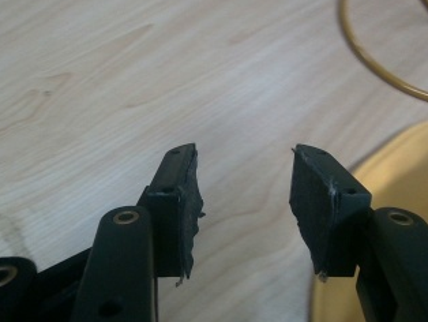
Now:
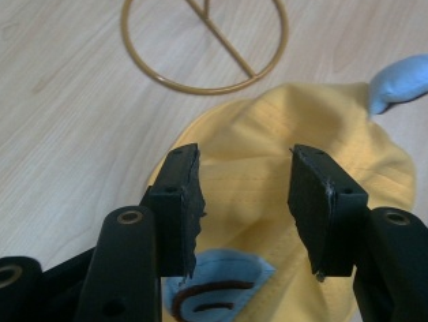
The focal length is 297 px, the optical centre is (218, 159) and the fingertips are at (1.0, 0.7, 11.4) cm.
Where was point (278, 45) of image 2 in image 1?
out of view
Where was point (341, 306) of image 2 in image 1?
out of view
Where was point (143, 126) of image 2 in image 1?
[346, 114]
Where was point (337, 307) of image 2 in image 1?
out of view
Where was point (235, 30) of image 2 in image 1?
out of view
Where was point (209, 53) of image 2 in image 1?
out of view
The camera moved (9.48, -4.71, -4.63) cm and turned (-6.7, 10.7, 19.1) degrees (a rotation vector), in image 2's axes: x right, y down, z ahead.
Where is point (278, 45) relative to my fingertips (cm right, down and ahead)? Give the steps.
Match in image 1: out of view, so can't triangulate
Depth by eye ~ 28.9 cm
Right of the camera = (x - centre x) * depth / focal length = (278 - 218) * 28.9 / 297 = 5.8 cm
Down from the camera = (y - centre y) * depth / focal length = (45 - 159) * 28.9 / 297 = -11.1 cm
Offset = (right, down, depth) - fingertips = (5.8, -11.1, 28.9) - (1.0, 0.7, 11.4) = (4.8, -11.8, 17.5) cm
Would the fingertips close on that exact spot? no
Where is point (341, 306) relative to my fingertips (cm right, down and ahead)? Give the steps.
Match in image 1: out of view, so can't triangulate
Depth by eye ~ 14.4 cm
Right of the camera = (x - centre x) * depth / focal length = (341 - 218) * 14.4 / 297 = 6.0 cm
Down from the camera = (y - centre y) * depth / focal length = (306 - 159) * 14.4 / 297 = 7.1 cm
Offset = (right, down, depth) - fingertips = (6.0, 7.1, 14.4) - (1.0, 0.7, 11.4) = (5.0, 6.4, 3.0) cm
Would the fingertips close on that exact spot? no
